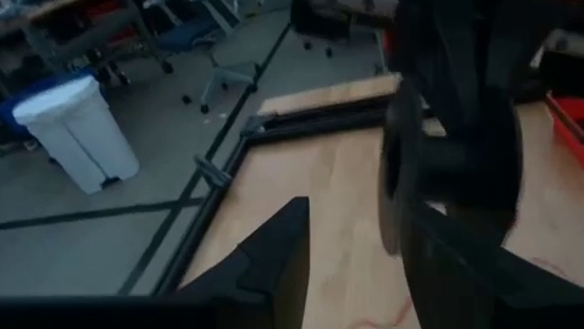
Work out whether the spot at pixel (494, 17) or the spot at pixel (496, 156) is the more distant one.
=> The spot at pixel (494, 17).
Range to the spot at pixel (398, 44)? I need it in meters.
=> 0.196 m.
In this picture, how far from the camera is the spot at pixel (34, 84)? I need it in meters.
=> 3.169 m.
Identify whichever of the spot at pixel (372, 233) and the spot at pixel (64, 43) lies farther from the camera.
=> The spot at pixel (64, 43).
How far from the camera would you say the spot at pixel (326, 179) is? I need it in meters.
=> 0.577 m.
